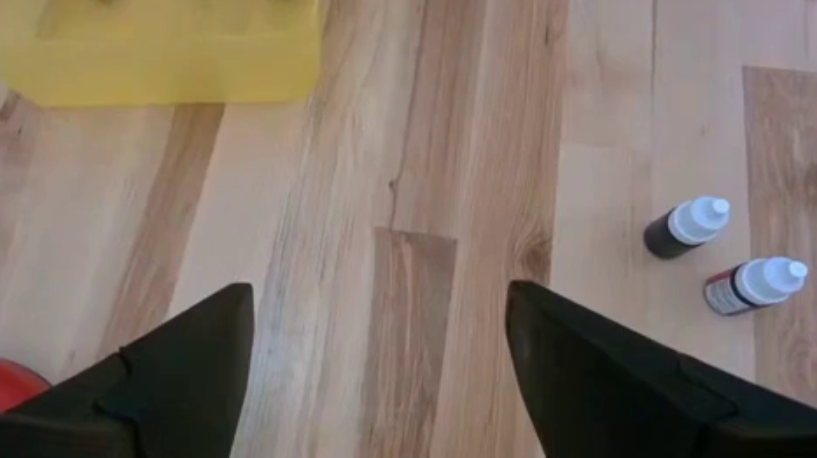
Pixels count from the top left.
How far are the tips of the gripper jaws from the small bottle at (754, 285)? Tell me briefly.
The small bottle at (754, 285) is 19.1 centimetres away.
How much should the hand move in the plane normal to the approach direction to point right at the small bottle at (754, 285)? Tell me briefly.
Shift 15.5 centimetres right and 4.7 centimetres down.
